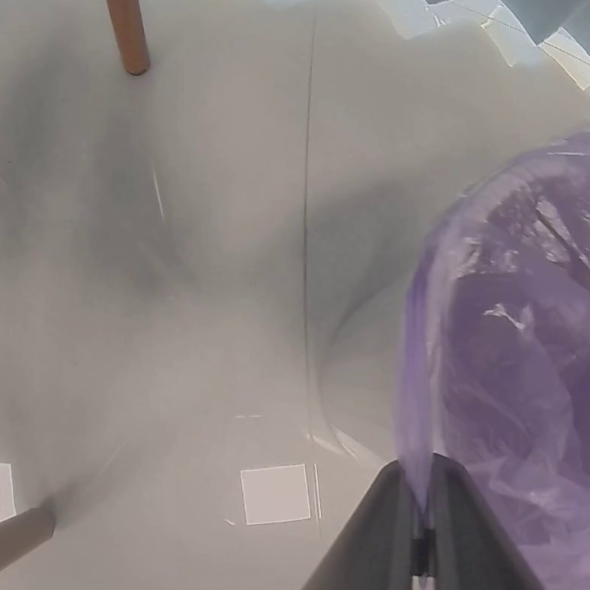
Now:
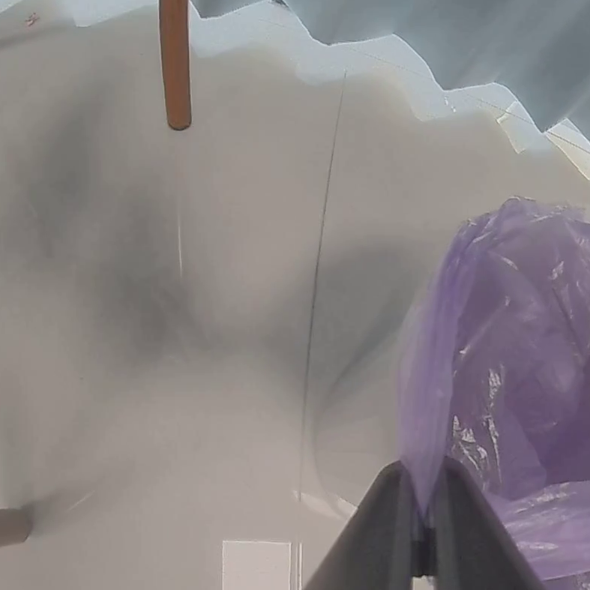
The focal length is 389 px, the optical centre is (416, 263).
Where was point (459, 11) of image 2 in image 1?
out of view
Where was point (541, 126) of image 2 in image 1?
[535, 37]
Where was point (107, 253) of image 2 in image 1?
[81, 223]
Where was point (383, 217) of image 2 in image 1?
[371, 146]
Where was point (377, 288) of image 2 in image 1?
[371, 223]
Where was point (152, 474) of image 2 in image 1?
[163, 446]
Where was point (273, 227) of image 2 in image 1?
[254, 169]
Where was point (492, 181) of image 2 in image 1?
[485, 99]
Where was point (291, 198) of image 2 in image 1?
[270, 135]
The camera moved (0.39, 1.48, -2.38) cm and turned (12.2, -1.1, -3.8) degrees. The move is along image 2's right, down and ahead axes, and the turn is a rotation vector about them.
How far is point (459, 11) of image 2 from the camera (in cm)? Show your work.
Match in image 1: out of view, so can't triangulate
Depth: about 50.8 cm
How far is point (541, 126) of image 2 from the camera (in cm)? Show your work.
Match in image 1: (535, 37)
Lens distortion: too large to triangulate
Depth: about 67.7 cm
